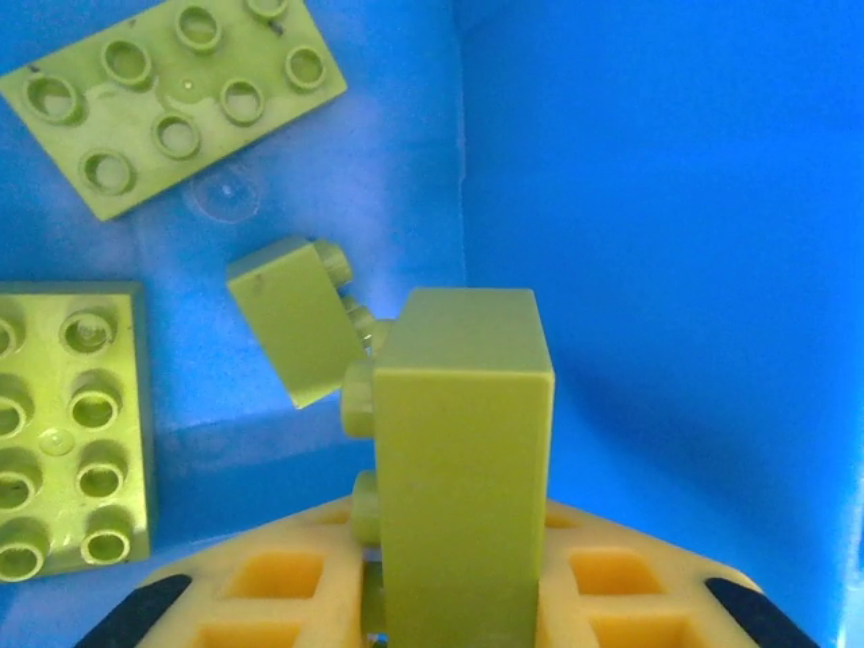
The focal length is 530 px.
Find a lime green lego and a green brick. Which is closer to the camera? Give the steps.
Lime green lego: pixel (145, 101), depth ≈ 11.0 cm
Green brick: pixel (451, 398), depth ≈ 5.3 cm
Depths: 5.3 < 11.0
Closer: green brick
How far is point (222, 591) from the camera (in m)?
0.06
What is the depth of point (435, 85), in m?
0.14
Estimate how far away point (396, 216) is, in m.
0.14
